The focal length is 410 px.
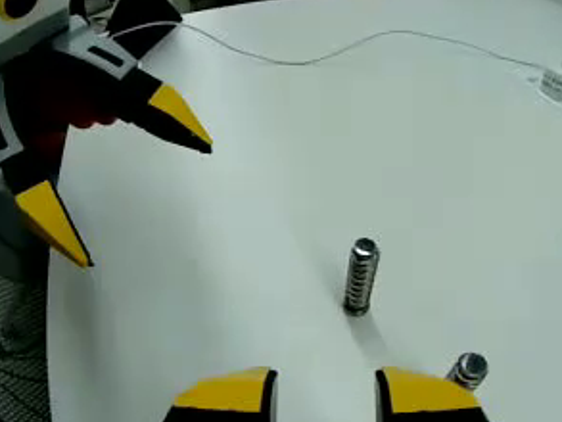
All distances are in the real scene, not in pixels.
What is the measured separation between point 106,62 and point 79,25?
0.039m

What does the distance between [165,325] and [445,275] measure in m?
0.186

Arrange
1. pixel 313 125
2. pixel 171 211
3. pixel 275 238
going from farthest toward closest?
pixel 313 125
pixel 171 211
pixel 275 238

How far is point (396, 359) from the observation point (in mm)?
216

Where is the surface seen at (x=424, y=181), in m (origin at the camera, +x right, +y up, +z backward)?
(0.121, 0.024, -0.325)

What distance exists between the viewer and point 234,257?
0.279 meters

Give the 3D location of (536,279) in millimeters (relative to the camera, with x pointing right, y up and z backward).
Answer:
(178, -52, -243)

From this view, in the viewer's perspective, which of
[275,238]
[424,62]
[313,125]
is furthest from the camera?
[424,62]

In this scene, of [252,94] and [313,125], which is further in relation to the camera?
[252,94]

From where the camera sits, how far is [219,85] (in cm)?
46.9

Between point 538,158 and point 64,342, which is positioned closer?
point 64,342

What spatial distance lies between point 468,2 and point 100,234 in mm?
858

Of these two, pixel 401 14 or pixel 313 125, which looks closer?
pixel 313 125

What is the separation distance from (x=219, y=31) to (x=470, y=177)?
1.571ft

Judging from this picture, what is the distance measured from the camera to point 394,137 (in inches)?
14.68

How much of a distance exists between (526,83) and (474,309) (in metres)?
0.384

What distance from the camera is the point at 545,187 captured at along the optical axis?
0.309 m

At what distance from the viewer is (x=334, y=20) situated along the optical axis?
636 millimetres

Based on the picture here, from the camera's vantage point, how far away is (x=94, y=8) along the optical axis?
2.212 meters

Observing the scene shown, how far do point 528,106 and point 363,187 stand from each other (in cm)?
26.8

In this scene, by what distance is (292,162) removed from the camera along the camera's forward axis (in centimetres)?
35.2

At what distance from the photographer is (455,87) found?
1.455ft

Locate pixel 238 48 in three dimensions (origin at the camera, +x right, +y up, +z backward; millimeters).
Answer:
(-65, 234, -554)
